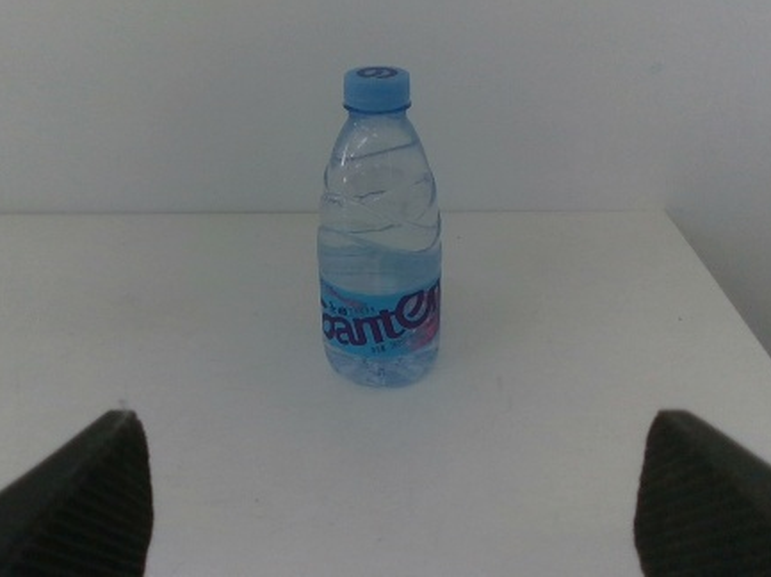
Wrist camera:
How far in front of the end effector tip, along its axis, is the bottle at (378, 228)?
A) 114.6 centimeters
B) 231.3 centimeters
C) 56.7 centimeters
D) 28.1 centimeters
D
